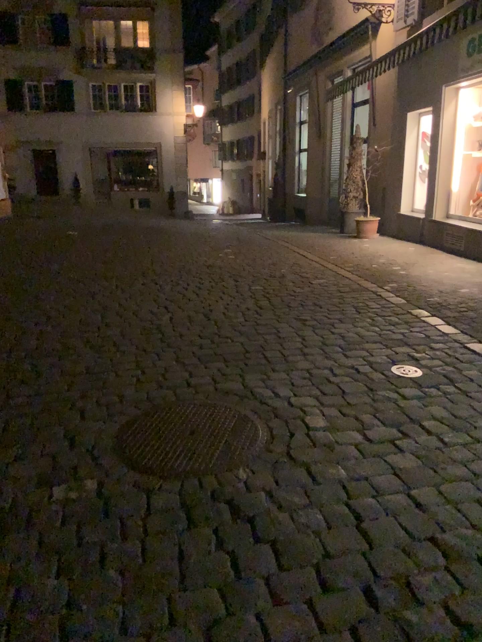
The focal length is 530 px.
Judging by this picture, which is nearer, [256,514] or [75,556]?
[75,556]

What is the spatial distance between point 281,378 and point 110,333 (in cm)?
152

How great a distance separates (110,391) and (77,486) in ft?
3.07

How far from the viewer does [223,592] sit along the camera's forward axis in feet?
5.51

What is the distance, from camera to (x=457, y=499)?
6.88 feet

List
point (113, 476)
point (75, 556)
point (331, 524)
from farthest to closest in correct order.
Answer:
point (113, 476), point (331, 524), point (75, 556)

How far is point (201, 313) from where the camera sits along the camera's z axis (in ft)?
15.3

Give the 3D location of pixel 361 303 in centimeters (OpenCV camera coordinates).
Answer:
(114, -10, 496)

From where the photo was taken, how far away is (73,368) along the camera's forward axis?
133 inches

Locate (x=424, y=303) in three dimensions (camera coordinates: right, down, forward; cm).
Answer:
(170, -10, 490)

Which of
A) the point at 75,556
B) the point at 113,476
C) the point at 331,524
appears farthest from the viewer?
the point at 113,476

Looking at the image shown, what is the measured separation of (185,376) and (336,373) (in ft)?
3.11

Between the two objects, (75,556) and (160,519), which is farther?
(160,519)

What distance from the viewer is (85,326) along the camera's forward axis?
427cm

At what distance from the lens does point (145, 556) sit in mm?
1812

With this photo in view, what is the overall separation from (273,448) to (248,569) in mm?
725

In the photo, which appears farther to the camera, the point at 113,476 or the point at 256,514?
the point at 113,476

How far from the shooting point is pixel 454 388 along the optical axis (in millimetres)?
3154

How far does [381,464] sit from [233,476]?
0.67 m

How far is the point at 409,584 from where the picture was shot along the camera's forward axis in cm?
170

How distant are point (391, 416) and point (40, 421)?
5.97ft

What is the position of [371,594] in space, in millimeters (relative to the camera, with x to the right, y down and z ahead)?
(412, 879, 1662)

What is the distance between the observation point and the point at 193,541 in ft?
6.15
